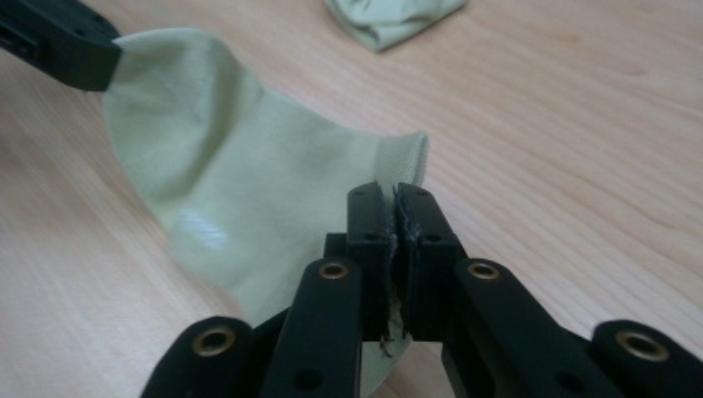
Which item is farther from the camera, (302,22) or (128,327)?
(302,22)

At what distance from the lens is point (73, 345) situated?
0.449 feet

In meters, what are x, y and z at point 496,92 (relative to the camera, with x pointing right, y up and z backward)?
(0.083, 0.061, -0.206)

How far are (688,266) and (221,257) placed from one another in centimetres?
19.7

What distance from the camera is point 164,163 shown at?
0.131 meters

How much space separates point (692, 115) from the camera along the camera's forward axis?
201 millimetres

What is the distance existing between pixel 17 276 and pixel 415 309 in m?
0.170

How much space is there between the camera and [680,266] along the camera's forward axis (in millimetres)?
158

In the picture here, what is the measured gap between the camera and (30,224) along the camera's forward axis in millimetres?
160

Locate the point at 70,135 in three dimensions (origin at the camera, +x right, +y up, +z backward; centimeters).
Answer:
(-14.5, 3.3, -18.4)

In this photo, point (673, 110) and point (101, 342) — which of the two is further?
point (673, 110)

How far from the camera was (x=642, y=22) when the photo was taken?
0.786 ft

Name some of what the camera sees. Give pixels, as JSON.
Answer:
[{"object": "sock", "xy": [251, 184]}]

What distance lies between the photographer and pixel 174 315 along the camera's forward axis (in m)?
0.143

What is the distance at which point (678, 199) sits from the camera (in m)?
0.174

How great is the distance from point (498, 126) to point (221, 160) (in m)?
0.142

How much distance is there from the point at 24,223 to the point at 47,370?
6.9 cm
